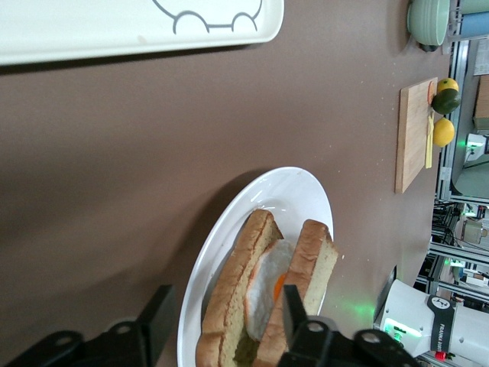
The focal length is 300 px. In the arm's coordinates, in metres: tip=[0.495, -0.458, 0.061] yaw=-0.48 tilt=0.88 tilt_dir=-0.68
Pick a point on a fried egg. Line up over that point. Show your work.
Fried egg: pixel (267, 277)
Going straight down, the gripper lands at: (191, 279)
Error right in the picture ≈ 0.076 m
Error up in the picture ≈ -0.033 m
Picture right, in the arm's axes = (cos(yaw), sin(yaw)) = (cos(-0.48), sin(-0.48)) = (0.887, -0.462)
Picture up, in the arm's axes = (-sin(yaw), cos(yaw)) = (0.462, 0.887)
Move = error right × picture right + error up × picture up = 0.076 × (0.887, -0.462) + (-0.033) × (0.462, 0.887) = (0.052, -0.064) m
Target = tip + move = (0.495, -0.458) + (0.052, -0.064) = (0.547, -0.522) m
Length of the move = √(0.052² + (-0.064)²) = 0.082 m
Lined up to begin with (within 0.02 m)? 0.082 ≥ 0.02, so no
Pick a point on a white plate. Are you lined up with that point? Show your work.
White plate: pixel (287, 191)
Going straight down, the gripper lands at: (191, 279)
Error right in the picture ≈ 0.129 m
Error up in the picture ≈ 0.028 m
Picture right, in the arm's axes = (cos(yaw), sin(yaw)) = (cos(-0.48), sin(-0.48)) = (0.887, -0.462)
Picture up, in the arm's axes = (-sin(yaw), cos(yaw)) = (0.462, 0.887)
Move = error right × picture right + error up × picture up = 0.129 × (0.887, -0.462) + 0.028 × (0.462, 0.887) = (0.127, -0.035) m
Target = tip + move = (0.495, -0.458) + (0.127, -0.035) = (0.622, -0.493) m
Length of the move = √(0.127² + (-0.035)²) = 0.132 m
Lined up (within 0.02 m)? 0.132 ≥ 0.02, so no
